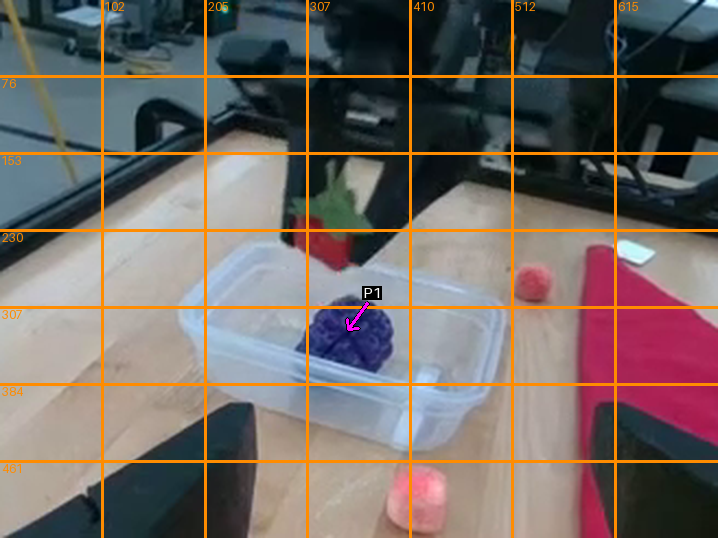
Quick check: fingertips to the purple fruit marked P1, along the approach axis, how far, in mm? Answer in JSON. {"answer_mm": 278}
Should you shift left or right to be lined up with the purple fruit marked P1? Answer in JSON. {"answer": "left"}
